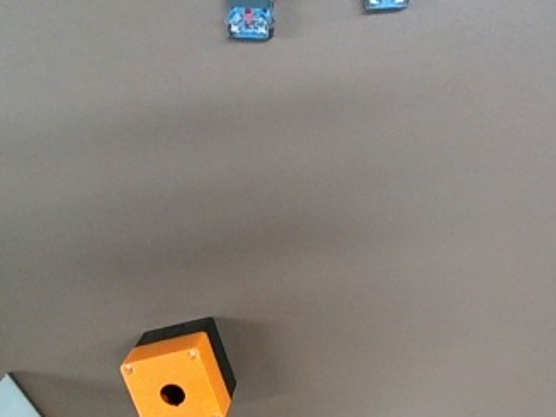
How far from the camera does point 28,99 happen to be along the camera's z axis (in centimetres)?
59.9

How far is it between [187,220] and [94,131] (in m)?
0.110

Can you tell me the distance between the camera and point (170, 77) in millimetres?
577

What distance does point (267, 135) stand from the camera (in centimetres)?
58.0

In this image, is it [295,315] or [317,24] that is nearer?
[317,24]

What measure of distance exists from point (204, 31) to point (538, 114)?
0.953 feet

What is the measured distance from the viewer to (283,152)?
22.90 inches

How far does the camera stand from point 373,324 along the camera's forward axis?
24.29 inches

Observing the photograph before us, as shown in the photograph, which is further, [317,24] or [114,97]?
[114,97]

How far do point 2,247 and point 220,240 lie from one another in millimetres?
200

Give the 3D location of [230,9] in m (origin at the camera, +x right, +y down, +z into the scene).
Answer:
(-0.036, -0.156, 0.528)

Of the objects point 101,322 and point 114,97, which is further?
point 101,322

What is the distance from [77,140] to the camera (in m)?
0.604

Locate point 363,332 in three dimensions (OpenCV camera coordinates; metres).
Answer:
(0.081, 0.118, 0.621)

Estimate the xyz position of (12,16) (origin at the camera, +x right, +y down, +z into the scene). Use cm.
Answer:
(-21.6, -15.9, 58.1)

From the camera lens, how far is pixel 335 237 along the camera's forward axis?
1.960ft

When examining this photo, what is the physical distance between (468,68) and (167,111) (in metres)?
0.260

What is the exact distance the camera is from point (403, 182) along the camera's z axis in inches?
22.62

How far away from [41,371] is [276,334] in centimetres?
23.2

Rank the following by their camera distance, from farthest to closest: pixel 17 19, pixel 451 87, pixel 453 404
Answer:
pixel 453 404, pixel 17 19, pixel 451 87

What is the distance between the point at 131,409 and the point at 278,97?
1.122ft

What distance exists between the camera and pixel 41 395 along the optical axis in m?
0.682

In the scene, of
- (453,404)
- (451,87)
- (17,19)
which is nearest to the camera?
(451,87)
